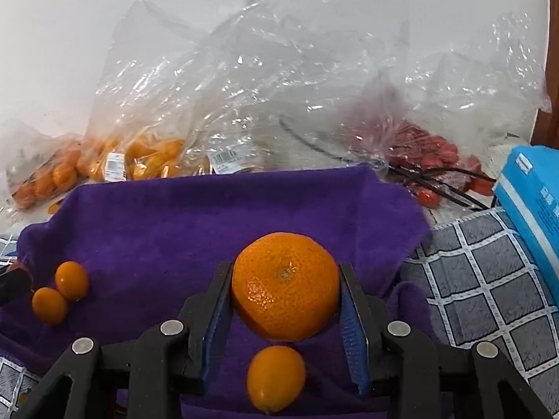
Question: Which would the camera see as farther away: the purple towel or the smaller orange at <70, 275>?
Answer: The purple towel

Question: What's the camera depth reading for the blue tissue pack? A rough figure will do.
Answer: 7 inches

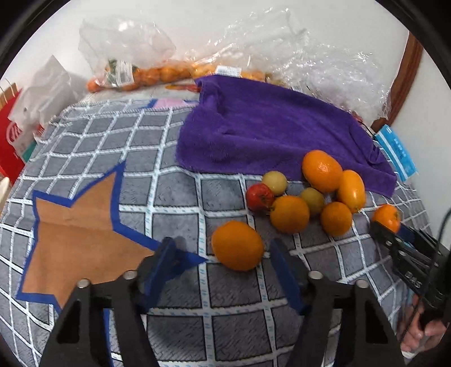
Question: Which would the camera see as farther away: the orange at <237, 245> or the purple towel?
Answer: The purple towel

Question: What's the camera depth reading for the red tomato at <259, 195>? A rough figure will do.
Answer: 5 inches

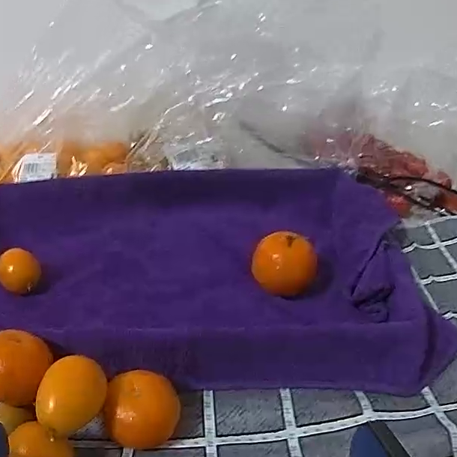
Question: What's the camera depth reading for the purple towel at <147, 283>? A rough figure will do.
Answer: 13 inches

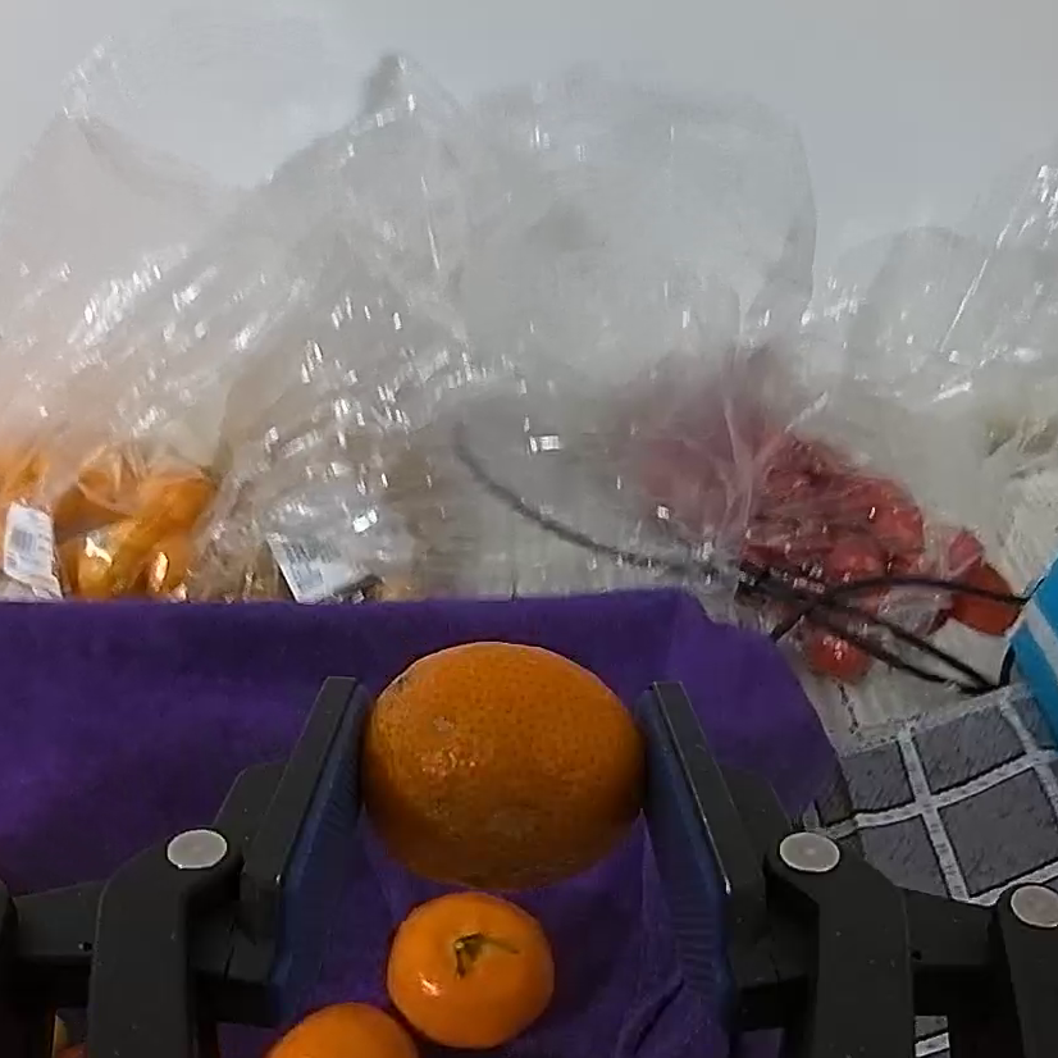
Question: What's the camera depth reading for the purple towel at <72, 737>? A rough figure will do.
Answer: 11 inches

